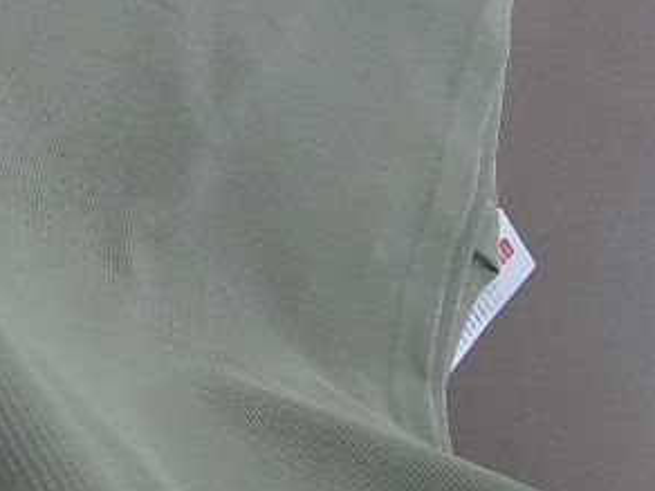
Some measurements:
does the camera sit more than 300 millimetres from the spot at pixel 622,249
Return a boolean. True
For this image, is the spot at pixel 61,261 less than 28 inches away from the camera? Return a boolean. True
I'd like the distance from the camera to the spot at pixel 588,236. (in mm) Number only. 592
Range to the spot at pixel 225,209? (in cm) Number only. 43.8
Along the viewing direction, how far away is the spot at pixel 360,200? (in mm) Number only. 484
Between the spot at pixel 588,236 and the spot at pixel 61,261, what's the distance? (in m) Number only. 0.317
